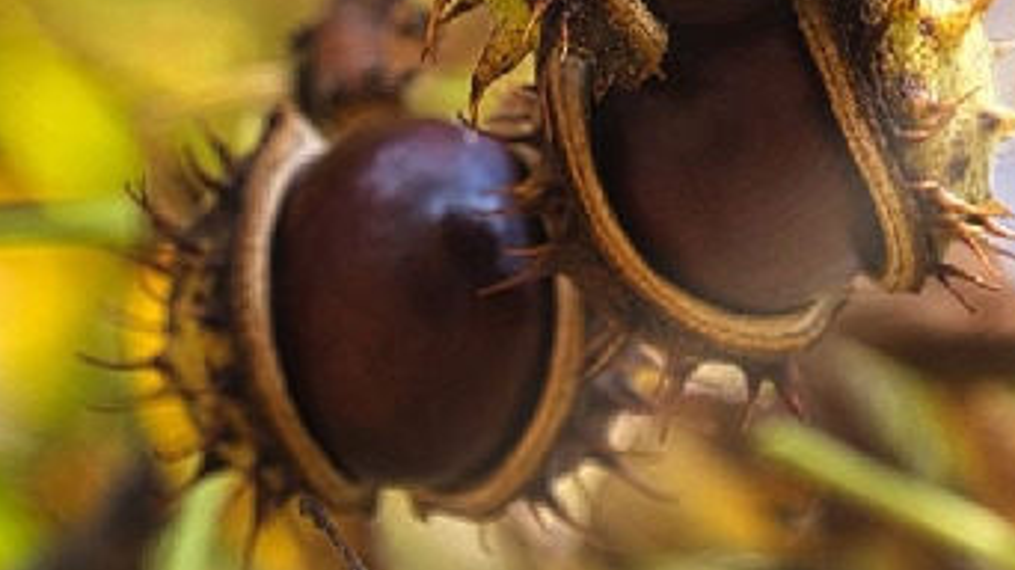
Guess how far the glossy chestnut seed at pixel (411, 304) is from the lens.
about 29.9 cm
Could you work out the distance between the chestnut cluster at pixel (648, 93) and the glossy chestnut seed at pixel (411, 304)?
about 3.1 cm
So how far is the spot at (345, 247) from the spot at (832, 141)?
about 4.5 cm
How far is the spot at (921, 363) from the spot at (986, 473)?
about 1.8 cm
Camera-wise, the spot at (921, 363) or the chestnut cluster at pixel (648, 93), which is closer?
the chestnut cluster at pixel (648, 93)
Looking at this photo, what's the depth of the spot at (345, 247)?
about 30.4 cm
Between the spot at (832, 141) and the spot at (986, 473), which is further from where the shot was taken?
the spot at (986, 473)
